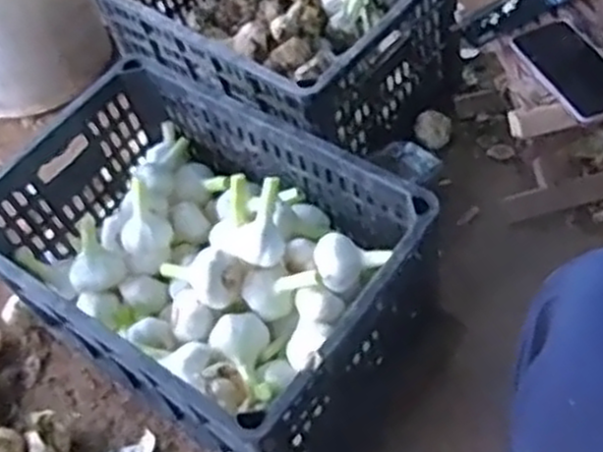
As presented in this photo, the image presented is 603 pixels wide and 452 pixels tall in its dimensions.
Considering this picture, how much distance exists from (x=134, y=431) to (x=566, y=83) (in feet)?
2.111

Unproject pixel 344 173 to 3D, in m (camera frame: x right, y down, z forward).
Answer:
(0.046, -0.056, 0.815)

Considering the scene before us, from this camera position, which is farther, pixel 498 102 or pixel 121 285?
pixel 498 102

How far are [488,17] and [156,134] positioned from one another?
0.448 meters

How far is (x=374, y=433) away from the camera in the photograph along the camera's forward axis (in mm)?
859

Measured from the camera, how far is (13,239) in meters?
0.922

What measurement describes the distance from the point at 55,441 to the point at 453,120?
2.164 ft

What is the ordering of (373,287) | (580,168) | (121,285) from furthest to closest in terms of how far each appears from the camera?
(580,168), (121,285), (373,287)

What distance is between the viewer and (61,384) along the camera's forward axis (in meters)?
0.982

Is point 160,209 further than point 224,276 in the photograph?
Yes

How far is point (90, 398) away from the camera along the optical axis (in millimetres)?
965

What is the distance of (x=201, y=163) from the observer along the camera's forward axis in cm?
100.4

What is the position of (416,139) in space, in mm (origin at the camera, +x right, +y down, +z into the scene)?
(159, -120, 1055)

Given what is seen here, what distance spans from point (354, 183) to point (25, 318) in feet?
1.613

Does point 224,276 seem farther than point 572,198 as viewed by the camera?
No

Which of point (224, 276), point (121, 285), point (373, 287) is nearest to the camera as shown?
point (373, 287)

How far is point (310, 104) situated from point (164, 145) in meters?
0.224

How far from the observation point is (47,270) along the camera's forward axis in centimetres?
94.7

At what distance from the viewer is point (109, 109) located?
945 mm

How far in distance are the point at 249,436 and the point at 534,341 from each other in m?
0.300

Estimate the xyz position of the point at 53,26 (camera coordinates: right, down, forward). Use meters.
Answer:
(-0.372, -0.301, 1.163)

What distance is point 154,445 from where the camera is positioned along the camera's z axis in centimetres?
91.0

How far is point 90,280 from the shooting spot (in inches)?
35.07
